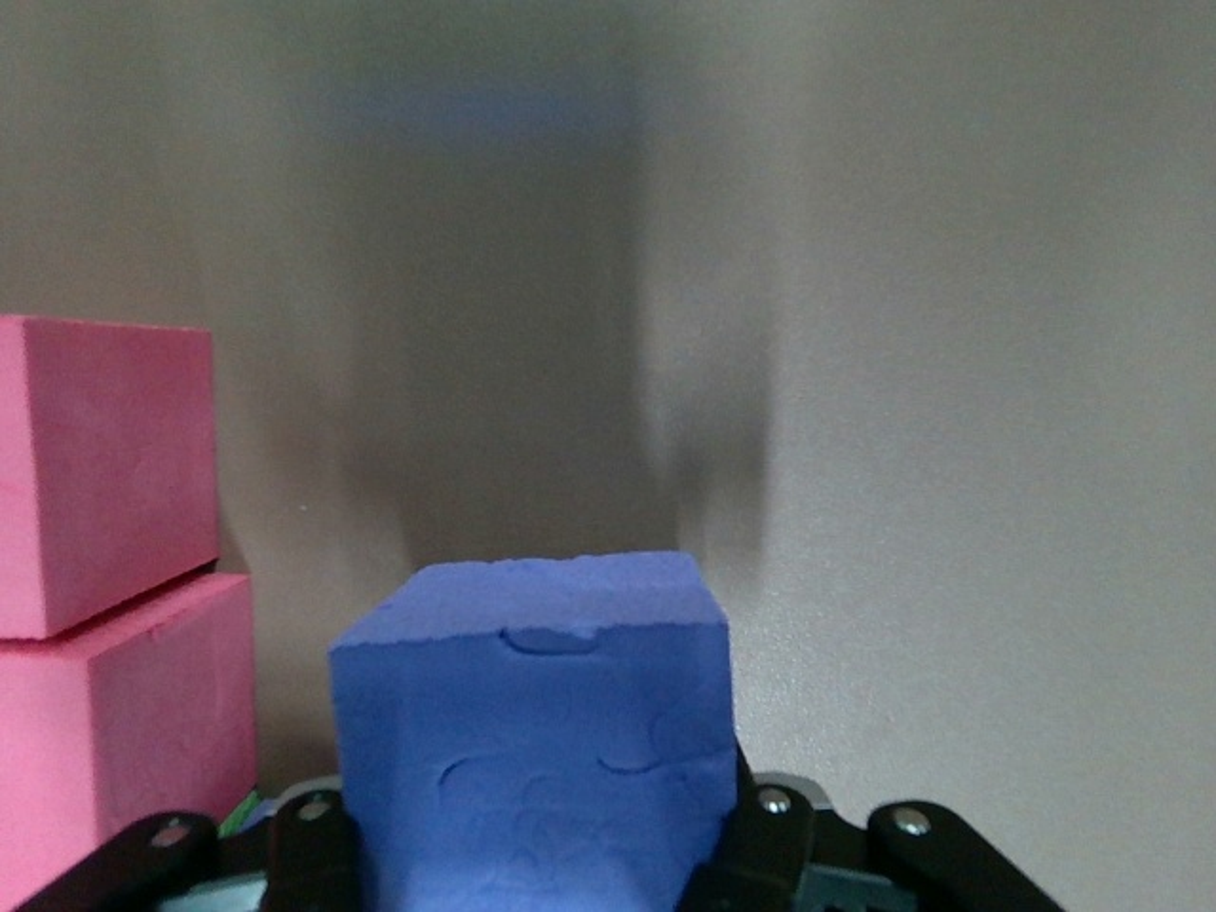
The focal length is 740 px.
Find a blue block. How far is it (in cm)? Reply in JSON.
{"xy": [534, 707], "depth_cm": 10.5}
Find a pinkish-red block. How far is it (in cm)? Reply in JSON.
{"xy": [107, 407], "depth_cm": 14.8}
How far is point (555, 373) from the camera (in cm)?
18.7
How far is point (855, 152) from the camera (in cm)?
18.0
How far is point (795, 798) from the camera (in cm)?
11.3
